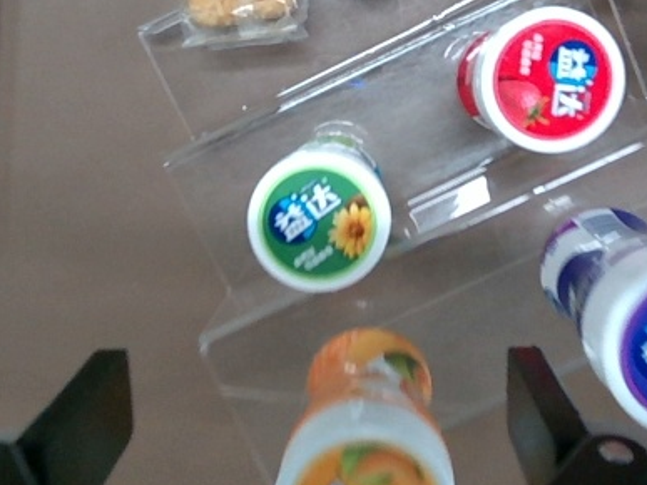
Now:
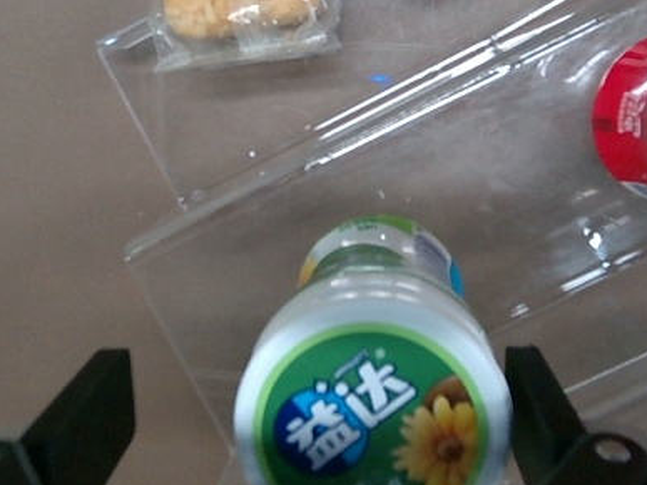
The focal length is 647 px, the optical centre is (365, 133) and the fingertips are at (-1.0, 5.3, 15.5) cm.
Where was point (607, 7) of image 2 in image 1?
[471, 10]
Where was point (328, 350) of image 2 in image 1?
[298, 177]
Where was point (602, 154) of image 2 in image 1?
[462, 100]
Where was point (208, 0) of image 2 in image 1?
[218, 1]
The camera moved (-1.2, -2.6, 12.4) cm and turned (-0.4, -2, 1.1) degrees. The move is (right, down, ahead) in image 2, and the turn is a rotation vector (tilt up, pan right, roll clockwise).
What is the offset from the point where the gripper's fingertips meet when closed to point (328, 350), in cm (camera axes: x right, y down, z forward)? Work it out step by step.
In image 1: (298, 177)
Lens distortion: small
With the camera's turn undone = (298, 177) rotated by (0.4, 2, -1.1) degrees = (322, 173)
Disparity in y = 173 - 350 = -177 px
Pixels from centre = 173 - 133 = 40 px
Depth = (focal length * move down - pixels from centre * move ahead) / disparity = (647 * (-2.6) - 40 * 12.4) / (-177) = (-1682.2 - 496) / (-177) = -2178.2 / (-177) = 12.3 cm
Right of the camera = (x - centre x) * depth / focal length = (328 - 365) * 12.3 / 647 = -0.7 cm
Down from the camera = (y - centre y) * depth / focal length = (350 - 133) * 12.3 / 647 = 4.1 cm
Offset = (right, down, depth) - fingertips = (-0.7, 4.1, 12.3) - (-1.0, 5.3, 15.5) = (0.3, -1.2, -3.2) cm
If I closed now, would that point be between the fingertips? maybe
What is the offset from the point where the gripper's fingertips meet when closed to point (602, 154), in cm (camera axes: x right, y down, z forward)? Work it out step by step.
In image 1: (462, 100)
Lens distortion: small
With the camera's turn undone = (462, 100) rotated by (0.4, 2, -1.1) degrees = (485, 93)
Disparity in x = 485 - 602 = -117 px
Pixels from centre = 485 - 365 = 120 px
Depth = (focal length * move right - pixels from centre * move ahead) / disparity = (647 * (-1.2) - 120 * 12.4) / (-117) = (-776.4 - 1488) / (-117) = -2264.4 / (-117) = 19.4 cm
Right of the camera = (x - centre x) * depth / focal length = (602 - 365) * 19.4 / 647 = 7.1 cm
Down from the camera = (y - centre y) * depth / focal length = (154 - 133) * 19.4 / 647 = 0.6 cm
Offset = (right, down, depth) - fingertips = (7.1, 0.6, 19.4) - (-1.0, 5.3, 15.5) = (8.1, -4.7, 3.9) cm
If I closed now, would that point be between the fingertips? no
